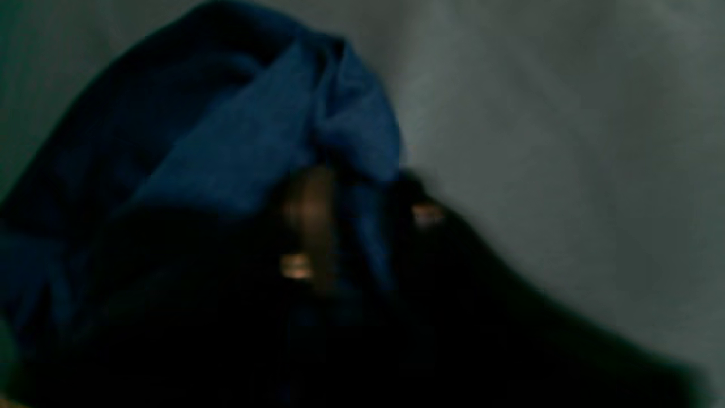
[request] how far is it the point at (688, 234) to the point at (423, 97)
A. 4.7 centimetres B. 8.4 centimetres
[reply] B
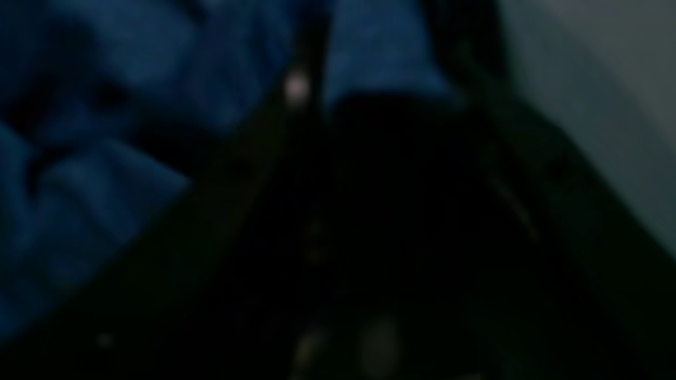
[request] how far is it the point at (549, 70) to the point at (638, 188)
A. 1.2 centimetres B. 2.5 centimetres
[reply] B
